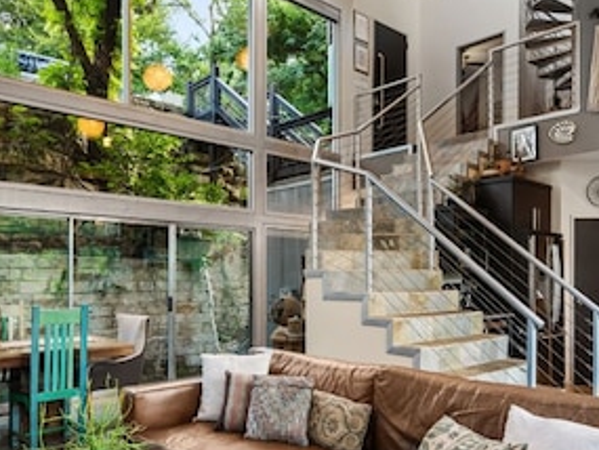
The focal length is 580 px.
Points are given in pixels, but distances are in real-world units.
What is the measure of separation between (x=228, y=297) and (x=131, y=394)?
10.2ft

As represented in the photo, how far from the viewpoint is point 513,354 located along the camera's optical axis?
601 cm

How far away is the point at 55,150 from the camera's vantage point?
5138mm

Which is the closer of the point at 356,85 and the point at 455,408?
the point at 455,408

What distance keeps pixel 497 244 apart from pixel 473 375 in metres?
2.71

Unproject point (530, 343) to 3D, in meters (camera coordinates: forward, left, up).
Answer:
(3.65, -1.45, -0.75)

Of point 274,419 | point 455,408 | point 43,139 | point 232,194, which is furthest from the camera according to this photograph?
point 232,194

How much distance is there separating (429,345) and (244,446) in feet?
5.91

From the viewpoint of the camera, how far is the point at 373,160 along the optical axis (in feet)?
23.7

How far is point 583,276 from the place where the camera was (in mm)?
6694

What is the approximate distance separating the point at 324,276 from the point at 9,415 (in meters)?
2.68

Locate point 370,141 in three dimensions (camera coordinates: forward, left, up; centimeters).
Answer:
(818, -100, 115)

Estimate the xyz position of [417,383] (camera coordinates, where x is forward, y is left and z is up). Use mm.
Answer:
(2749, -555, -751)

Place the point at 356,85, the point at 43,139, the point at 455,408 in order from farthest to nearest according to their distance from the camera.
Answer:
the point at 356,85
the point at 43,139
the point at 455,408

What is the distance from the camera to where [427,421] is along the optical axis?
2.60 meters

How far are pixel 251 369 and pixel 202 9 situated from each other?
14.5 ft

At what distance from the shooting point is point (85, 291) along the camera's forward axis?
521cm

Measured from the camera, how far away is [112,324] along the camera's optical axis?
5.37 metres

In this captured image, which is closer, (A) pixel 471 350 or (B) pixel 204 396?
(B) pixel 204 396

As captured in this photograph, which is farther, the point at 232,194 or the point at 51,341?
the point at 232,194

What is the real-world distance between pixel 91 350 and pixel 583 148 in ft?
16.7

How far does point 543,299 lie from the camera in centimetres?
631

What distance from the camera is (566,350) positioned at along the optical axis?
20.8 ft
